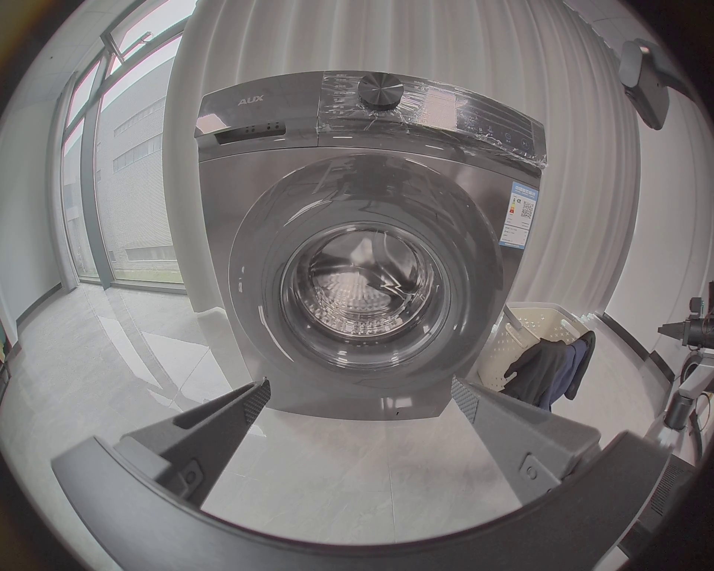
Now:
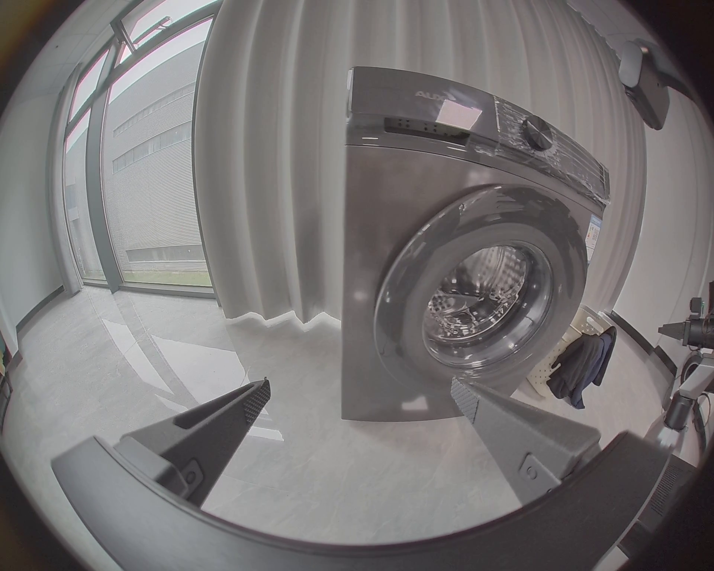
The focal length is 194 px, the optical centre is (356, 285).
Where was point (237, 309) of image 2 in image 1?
[204, 304]
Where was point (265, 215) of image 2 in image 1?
hidden
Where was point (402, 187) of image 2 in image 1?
[237, 188]
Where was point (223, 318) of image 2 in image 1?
[192, 312]
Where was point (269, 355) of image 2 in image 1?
[223, 346]
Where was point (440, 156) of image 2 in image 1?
[262, 152]
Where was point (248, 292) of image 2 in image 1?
[213, 289]
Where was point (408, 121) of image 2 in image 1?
[232, 131]
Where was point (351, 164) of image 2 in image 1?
[202, 178]
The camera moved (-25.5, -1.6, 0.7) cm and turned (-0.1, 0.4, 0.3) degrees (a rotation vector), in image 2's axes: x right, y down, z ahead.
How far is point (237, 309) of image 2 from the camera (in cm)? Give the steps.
Same point in image 1: (204, 304)
Lens distortion: too large to triangulate
Depth by eye ~ 95.6 cm
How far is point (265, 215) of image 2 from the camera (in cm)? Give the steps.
Same point in image 1: hidden, so can't triangulate
Depth by eye ~ 76.8 cm
